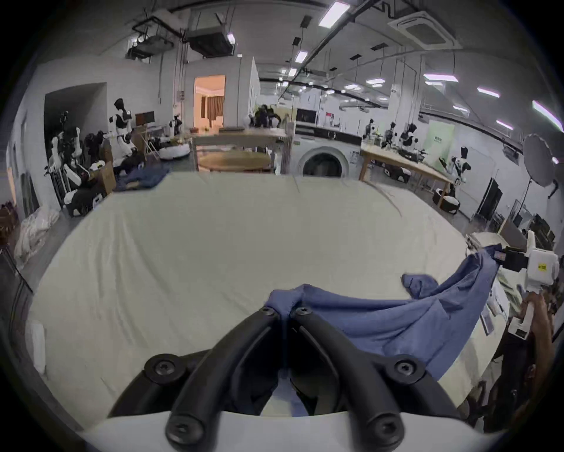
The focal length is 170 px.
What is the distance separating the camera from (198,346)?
0.209m

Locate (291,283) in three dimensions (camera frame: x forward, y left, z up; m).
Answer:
(0.344, -0.019, -0.121)

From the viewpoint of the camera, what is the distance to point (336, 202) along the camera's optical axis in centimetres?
67.8

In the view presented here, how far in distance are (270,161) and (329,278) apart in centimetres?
141.5

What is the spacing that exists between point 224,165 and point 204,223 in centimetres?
109.8

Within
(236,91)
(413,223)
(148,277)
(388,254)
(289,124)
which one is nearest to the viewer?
(148,277)

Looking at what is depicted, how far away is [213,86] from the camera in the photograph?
13.881 ft

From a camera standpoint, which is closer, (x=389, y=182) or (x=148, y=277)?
(x=148, y=277)

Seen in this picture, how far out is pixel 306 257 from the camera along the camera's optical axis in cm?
41.1

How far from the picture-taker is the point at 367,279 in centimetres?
36.6

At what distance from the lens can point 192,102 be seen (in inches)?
163.25

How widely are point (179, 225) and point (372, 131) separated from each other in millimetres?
7001

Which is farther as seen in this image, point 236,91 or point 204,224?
point 236,91

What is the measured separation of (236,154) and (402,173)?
3917 mm

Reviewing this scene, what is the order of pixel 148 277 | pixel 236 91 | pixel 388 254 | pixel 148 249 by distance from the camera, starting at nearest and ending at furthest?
pixel 148 277 < pixel 148 249 < pixel 388 254 < pixel 236 91

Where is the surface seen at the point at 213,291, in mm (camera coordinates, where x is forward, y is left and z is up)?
(301, 137, -130)

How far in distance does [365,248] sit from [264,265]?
0.989 feet

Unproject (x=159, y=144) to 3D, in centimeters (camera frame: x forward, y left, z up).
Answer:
(266.4, 262.8, 174.7)

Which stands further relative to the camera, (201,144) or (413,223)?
(201,144)

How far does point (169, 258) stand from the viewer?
1.121ft

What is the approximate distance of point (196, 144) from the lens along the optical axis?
125.5 centimetres

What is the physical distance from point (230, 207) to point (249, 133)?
3.113ft

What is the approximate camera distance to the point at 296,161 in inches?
49.19
